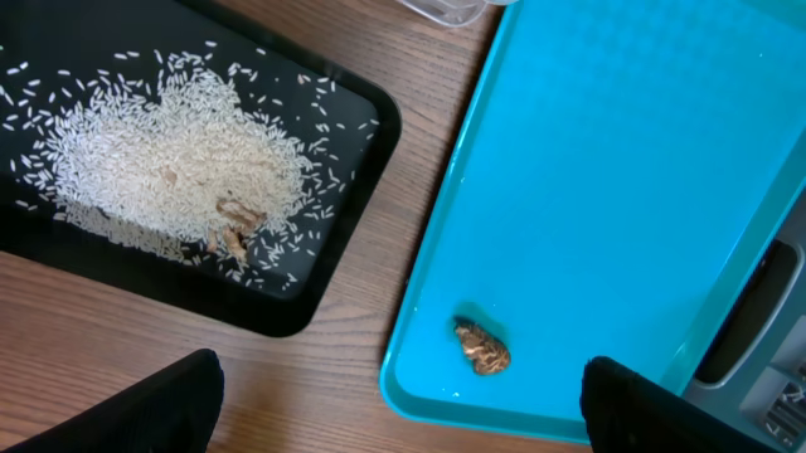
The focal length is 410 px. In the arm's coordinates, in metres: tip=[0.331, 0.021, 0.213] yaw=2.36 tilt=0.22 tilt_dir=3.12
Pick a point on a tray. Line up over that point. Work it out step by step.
Tray: at (622, 186)
Going straight down, the gripper lands at: (355, 187)
Offset right in the image ≈ 0.217 m
Offset up in the image ≈ -0.006 m
Image right, in the arm's axes = (cos(yaw), sin(yaw)) = (cos(2.36), sin(2.36)) = (-0.710, 0.704)
Image up, in the arm's axes = (-sin(yaw), cos(yaw)) = (-0.704, -0.710)
Move = offset right × image right + offset up × image up = 0.217 × (-0.710, 0.704) + (-0.006) × (-0.704, -0.710) = (-0.150, 0.157) m
New position = tip + move = (0.331, 0.021) + (-0.150, 0.157) = (0.181, 0.178) m
Distance to move = √((-0.150)² + 0.157²) = 0.217 m
Lined up to begin with (within 0.02 m)? 0.217 ≥ 0.02, so no
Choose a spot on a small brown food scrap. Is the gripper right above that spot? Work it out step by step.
Small brown food scrap: at (485, 351)
Going straight down, the gripper lands at: (355, 187)
Offset right in the image ≈ 0.099 m
Offset up in the image ≈ -0.133 m
Image right, in the arm's axes = (cos(yaw), sin(yaw)) = (cos(2.36), sin(2.36)) = (-0.710, 0.704)
Image up, in the arm's axes = (-sin(yaw), cos(yaw)) = (-0.704, -0.710)
Move = offset right × image right + offset up × image up = 0.099 × (-0.710, 0.704) + (-0.133) × (-0.704, -0.710) = (0.023, 0.164) m
New position = tip + move = (0.331, 0.021) + (0.023, 0.164) = (0.354, 0.185) m
Distance to move = √(0.023² + 0.164²) = 0.166 m
Lined up (within 0.02 m)? 0.166 ≥ 0.02, so no
